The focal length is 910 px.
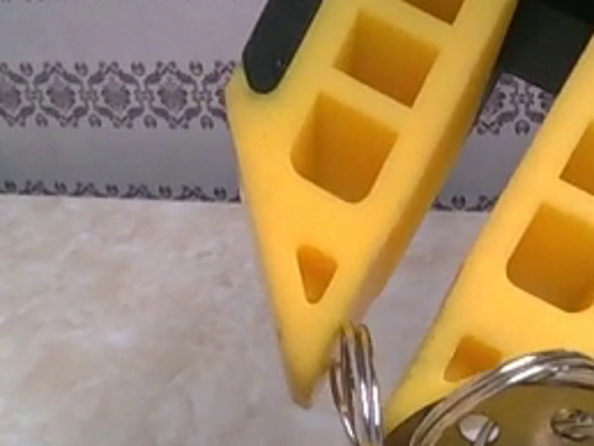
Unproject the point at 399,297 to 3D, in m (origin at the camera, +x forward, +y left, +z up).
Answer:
(0.674, -0.077, -0.055)

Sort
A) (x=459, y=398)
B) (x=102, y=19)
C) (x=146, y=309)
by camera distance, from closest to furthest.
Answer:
1. (x=459, y=398)
2. (x=146, y=309)
3. (x=102, y=19)

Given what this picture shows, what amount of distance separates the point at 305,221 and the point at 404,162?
0.014 metres

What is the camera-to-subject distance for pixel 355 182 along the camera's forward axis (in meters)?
0.117

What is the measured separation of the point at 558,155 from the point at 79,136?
2.834 feet

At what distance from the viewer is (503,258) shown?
0.102 m

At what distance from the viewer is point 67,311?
71.8cm

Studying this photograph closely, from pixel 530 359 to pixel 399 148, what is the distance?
2.9 centimetres

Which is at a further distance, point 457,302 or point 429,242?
point 429,242

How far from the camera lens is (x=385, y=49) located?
0.109 m

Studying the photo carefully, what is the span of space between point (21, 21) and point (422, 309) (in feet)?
1.587

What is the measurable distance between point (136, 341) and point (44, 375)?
0.067 metres

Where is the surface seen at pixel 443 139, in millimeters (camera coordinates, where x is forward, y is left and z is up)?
(112, -18, 10)

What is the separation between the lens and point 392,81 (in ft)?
0.369

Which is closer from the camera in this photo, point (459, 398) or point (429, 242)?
point (459, 398)

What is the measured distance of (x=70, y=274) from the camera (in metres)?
0.762

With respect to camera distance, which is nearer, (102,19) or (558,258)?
(558,258)

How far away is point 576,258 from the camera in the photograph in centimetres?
10.5

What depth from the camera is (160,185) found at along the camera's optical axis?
0.928 metres

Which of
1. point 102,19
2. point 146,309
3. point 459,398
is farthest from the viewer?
point 102,19

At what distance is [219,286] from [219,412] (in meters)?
0.141

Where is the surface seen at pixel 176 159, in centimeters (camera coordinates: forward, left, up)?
(90.7, 11.8, 6.3)

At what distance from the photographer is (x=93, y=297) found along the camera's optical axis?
72.8 cm
